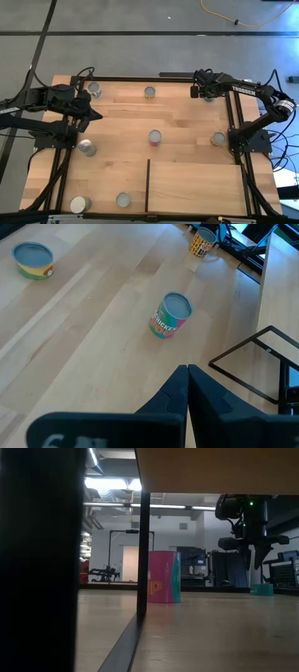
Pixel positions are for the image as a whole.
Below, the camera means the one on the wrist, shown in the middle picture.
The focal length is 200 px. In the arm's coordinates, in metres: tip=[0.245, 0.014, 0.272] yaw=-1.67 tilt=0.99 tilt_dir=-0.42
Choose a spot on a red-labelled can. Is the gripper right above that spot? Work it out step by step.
Red-labelled can: pixel (170, 315)
Where the gripper would land: (100, 433)
Gap right in the image ≈ 0.079 m
Gap up in the image ≈ 0.197 m
Image right, in the arm's axes = (cos(yaw), sin(yaw)) = (cos(-1.67), sin(-1.67)) = (-0.099, -0.995)
Image up, in the arm's axes = (-sin(yaw), cos(yaw)) = (0.995, -0.099)
Move = gap right × image right + gap up × image up = 0.079 × (-0.099, -0.995) + 0.197 × (0.995, -0.099) = (0.188, -0.098) m
Goal = tip + move = (0.245, 0.014) + (0.188, -0.098) = (0.433, -0.084) m
Length of the move = √(0.188² + (-0.098)²) = 0.212 m
Lined up (within 0.02 m)? 0.212 ≥ 0.02, so no
